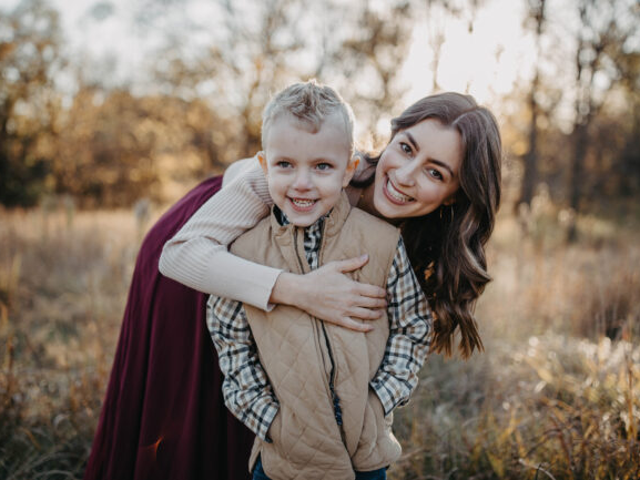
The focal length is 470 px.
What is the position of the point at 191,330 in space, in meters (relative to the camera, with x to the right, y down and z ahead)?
(-0.50, 0.36, 1.83)

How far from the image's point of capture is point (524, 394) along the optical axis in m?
2.98

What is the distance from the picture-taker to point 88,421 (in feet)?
9.05

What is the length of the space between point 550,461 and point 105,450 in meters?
2.01

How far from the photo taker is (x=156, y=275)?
1859 mm

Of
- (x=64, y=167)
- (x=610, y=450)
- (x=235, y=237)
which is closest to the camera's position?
(x=235, y=237)

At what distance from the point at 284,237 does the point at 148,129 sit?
1781 cm

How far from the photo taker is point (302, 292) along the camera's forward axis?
4.75 feet

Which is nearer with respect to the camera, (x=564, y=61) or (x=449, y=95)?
(x=449, y=95)

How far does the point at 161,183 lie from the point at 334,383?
67.8 feet

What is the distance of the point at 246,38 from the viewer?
13278 millimetres

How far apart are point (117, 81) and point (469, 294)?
18.9 m

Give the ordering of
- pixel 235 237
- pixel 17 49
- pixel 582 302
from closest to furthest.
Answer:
1. pixel 235 237
2. pixel 582 302
3. pixel 17 49

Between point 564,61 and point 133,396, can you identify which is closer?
point 133,396

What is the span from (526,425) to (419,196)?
1704 mm

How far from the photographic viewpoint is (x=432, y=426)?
2.62 meters

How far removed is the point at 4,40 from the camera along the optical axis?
13142 mm

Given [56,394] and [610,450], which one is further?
[56,394]

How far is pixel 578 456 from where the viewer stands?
2160mm

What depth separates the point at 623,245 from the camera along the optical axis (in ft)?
25.1

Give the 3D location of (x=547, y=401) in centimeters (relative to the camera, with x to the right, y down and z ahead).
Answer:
(139, 99, 281)

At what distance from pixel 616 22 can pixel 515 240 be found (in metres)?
4.98

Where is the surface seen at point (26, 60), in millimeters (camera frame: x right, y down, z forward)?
(-8545, -5229, 13771)
